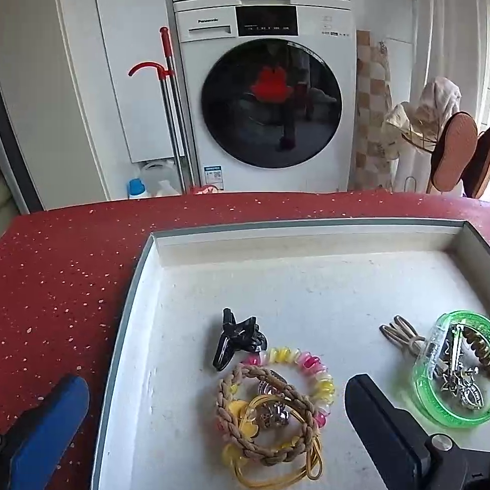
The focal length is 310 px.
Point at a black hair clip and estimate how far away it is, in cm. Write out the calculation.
Position in the image: (245, 336)
Edges: (219, 338), (266, 348)
Span in pixels = √((266 − 219)² + (348 − 338)²) = 48 px
Actual span ≈ 2.9 cm
Depth = focal length × actual span ÷ span in pixels = 310 × 2.9 ÷ 48 = 18.7 cm
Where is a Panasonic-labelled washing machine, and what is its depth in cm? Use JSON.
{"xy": [270, 66], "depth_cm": 82.6}
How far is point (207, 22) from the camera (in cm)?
72.8
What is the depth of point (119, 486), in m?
0.128
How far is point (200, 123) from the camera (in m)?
1.001
